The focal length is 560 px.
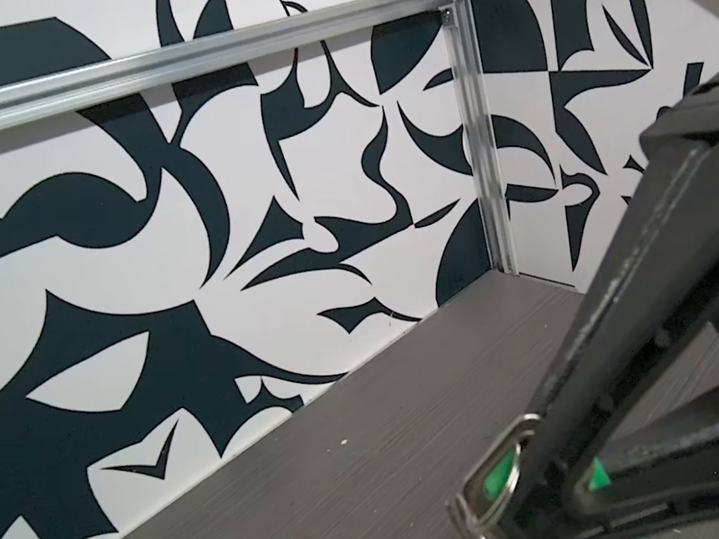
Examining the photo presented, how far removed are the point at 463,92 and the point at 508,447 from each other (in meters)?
0.852

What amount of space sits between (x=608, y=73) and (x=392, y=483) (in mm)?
548

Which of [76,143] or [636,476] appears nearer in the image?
[636,476]

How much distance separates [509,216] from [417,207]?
7.03 inches

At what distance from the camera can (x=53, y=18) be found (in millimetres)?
616

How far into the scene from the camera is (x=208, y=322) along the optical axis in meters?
0.739

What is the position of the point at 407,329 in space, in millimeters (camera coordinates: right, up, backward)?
(83, -90, -908)

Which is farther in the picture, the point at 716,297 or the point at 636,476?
the point at 636,476

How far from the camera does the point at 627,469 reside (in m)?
0.104

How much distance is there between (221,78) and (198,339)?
284 millimetres

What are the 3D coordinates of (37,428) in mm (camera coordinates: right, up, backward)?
(-311, -153, -657)

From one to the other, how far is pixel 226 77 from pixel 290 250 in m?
0.205

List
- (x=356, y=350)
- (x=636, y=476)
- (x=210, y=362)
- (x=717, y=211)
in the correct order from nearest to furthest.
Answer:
(x=717, y=211) < (x=636, y=476) < (x=210, y=362) < (x=356, y=350)

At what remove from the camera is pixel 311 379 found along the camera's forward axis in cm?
82.2

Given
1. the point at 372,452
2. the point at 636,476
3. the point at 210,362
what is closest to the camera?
the point at 636,476

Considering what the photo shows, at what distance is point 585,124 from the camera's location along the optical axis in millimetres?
754

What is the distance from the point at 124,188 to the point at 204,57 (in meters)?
0.154

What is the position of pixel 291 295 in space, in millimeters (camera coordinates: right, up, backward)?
(-81, -34, -792)

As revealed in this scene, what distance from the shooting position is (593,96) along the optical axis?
0.727 meters

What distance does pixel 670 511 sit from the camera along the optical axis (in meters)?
0.099

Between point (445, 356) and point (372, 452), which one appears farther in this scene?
point (445, 356)

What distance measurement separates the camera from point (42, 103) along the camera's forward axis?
596mm

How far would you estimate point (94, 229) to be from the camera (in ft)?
2.179
